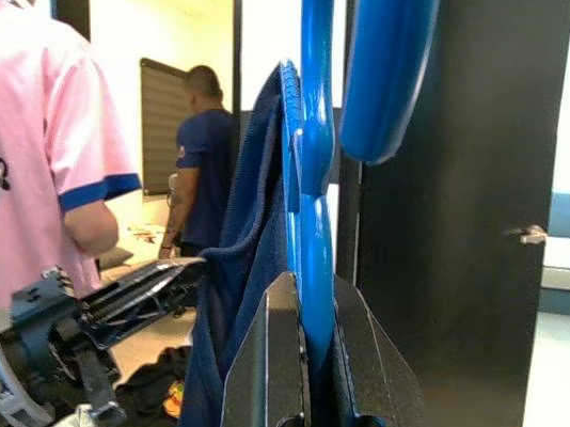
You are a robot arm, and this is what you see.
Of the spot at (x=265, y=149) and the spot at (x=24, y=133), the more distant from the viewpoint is the spot at (x=24, y=133).
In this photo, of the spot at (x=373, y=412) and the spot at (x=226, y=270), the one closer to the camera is the spot at (x=373, y=412).
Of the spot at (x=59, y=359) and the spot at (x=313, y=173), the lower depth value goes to the spot at (x=313, y=173).
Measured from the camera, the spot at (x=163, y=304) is 22.2 centimetres away.
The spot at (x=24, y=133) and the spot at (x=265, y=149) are 66.1 centimetres apart.
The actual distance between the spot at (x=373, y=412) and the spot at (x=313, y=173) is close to 4.1 centimetres.
